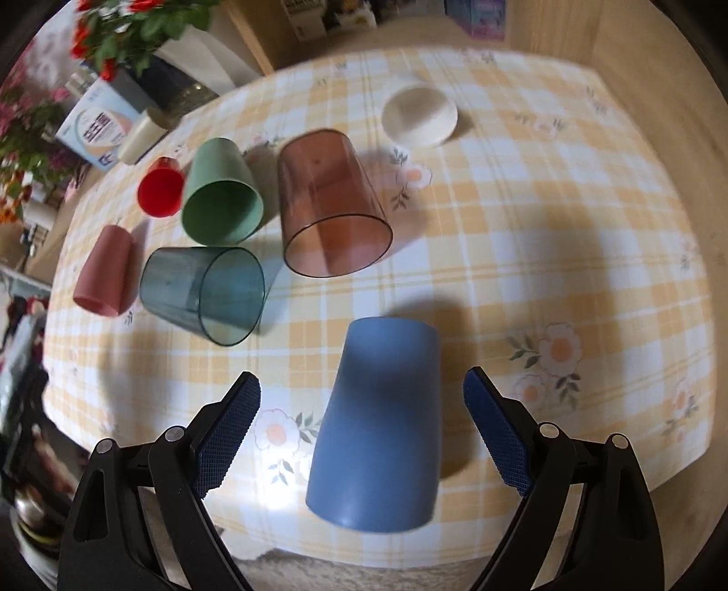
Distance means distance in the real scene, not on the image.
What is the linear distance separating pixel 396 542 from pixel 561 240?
262 mm

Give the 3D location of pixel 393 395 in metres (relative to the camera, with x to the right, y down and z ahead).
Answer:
(0.015, 0.042, 0.122)

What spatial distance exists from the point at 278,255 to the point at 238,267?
3.9cm

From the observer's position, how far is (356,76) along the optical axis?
0.924ft

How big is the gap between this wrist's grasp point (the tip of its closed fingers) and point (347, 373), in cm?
0.9

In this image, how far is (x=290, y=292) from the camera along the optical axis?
0.701 feet

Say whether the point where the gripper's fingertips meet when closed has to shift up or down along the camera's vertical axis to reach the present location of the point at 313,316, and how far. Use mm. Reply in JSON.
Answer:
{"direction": "up", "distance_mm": 26}

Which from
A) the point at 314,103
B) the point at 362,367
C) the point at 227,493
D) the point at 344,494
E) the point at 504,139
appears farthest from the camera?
the point at 314,103

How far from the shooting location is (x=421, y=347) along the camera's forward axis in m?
0.135

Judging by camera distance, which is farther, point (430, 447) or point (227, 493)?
point (227, 493)

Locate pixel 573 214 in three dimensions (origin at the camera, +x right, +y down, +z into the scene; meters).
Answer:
(0.183, -0.075, 0.180)

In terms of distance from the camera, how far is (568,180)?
188mm

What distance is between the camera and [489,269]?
186 millimetres

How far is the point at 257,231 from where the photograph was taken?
0.238 meters

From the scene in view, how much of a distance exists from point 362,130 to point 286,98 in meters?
0.149

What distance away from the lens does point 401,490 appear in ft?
0.333

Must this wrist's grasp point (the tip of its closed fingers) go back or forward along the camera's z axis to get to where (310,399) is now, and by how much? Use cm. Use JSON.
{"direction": "forward", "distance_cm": 6.0}

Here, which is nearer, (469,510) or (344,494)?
(344,494)

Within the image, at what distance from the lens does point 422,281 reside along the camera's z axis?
0.194 m

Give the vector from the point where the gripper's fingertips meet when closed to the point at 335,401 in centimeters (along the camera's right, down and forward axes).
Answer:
(-1.3, 1.2, 0.3)

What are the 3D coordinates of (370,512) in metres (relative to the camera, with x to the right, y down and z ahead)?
(0.005, 0.091, 0.097)

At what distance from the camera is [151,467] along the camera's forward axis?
0.051 metres

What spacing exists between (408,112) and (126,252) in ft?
1.194

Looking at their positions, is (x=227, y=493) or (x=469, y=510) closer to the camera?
(x=469, y=510)

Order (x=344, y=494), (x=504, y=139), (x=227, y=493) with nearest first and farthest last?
(x=344, y=494), (x=227, y=493), (x=504, y=139)

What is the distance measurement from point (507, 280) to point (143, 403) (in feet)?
1.188

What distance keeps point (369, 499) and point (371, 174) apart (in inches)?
9.21
